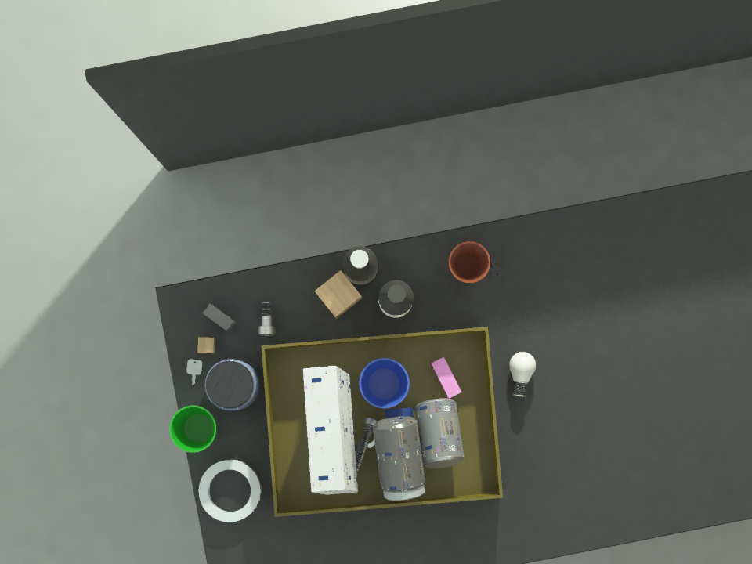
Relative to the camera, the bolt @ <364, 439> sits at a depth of 2.98 m.
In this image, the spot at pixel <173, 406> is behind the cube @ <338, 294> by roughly 0.78 m.
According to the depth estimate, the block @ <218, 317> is 3.01 m from the camera.
